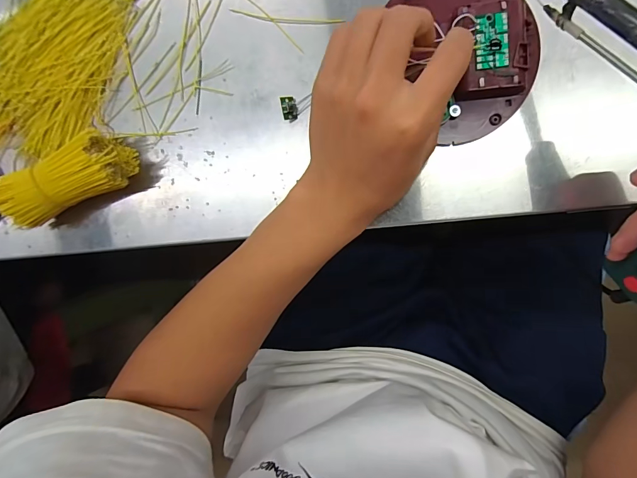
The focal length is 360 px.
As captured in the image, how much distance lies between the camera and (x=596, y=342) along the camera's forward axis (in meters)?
0.354

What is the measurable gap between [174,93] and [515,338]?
0.403 meters

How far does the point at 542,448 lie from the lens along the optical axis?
1.149 ft

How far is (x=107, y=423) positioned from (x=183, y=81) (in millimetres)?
259

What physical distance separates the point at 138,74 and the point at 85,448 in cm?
28.0

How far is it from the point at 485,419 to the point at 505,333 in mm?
92

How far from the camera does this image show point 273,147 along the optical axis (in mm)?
295

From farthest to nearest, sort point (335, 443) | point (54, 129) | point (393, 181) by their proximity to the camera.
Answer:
point (54, 129)
point (335, 443)
point (393, 181)

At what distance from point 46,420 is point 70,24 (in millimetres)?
305

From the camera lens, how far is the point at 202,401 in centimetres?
30.5

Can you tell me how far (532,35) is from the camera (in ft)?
0.786

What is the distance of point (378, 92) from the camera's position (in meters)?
0.194

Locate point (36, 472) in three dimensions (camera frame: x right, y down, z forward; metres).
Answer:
(-0.157, 0.131, 0.216)

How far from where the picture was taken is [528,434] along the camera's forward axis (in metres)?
0.349

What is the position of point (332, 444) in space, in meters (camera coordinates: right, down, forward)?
(0.011, 0.148, 0.257)

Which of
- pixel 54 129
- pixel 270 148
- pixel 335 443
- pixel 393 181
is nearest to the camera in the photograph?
pixel 393 181

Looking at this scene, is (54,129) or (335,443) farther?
(54,129)

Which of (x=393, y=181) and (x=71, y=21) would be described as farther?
(x=71, y=21)

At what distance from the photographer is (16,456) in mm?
228

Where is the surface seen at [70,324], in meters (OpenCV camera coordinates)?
(-0.628, 0.219, 0.977)

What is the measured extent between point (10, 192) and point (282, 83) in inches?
9.06

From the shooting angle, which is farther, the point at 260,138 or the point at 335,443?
the point at 260,138

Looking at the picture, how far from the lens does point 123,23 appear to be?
31.6 centimetres
